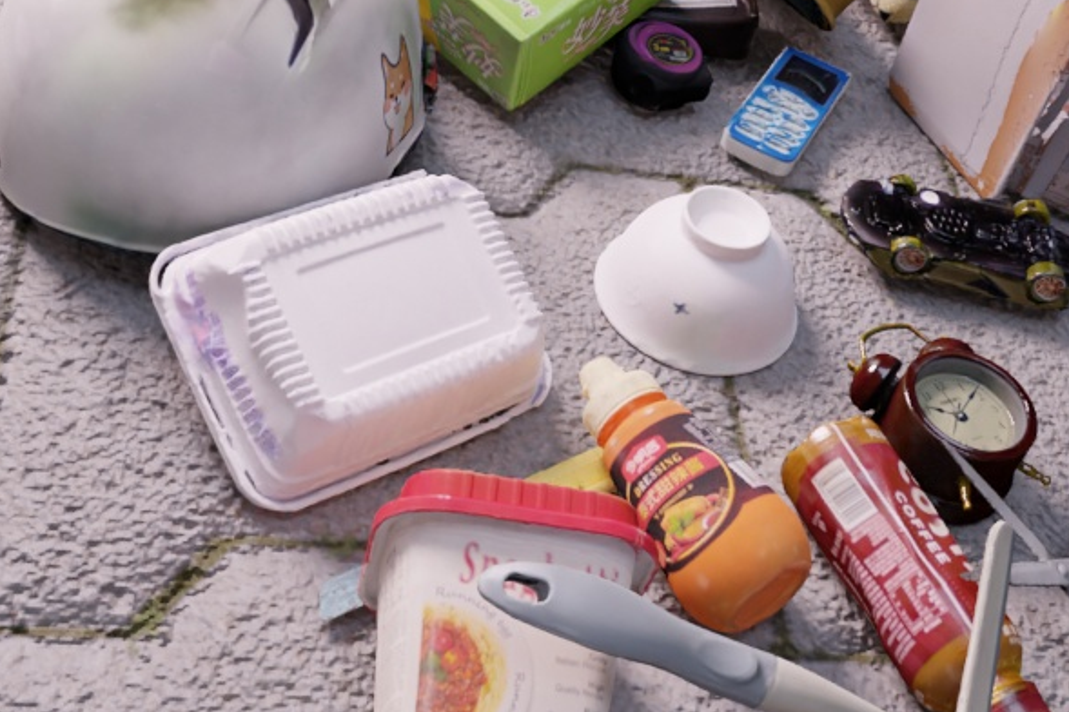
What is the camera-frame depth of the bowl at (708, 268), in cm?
91.5
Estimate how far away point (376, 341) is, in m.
0.76
